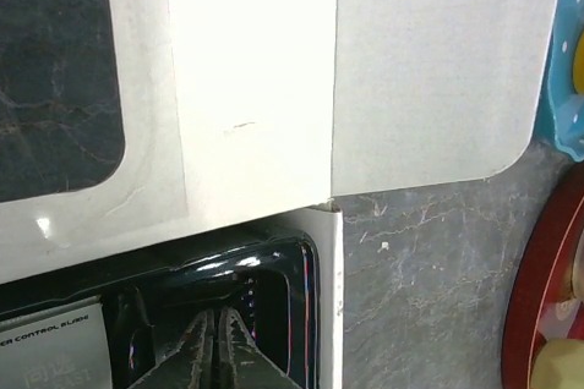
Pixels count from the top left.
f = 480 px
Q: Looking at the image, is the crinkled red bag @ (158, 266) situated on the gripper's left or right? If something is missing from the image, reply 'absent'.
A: absent
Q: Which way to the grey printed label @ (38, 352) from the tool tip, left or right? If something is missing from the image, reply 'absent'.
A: Left
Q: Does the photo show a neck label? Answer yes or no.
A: No
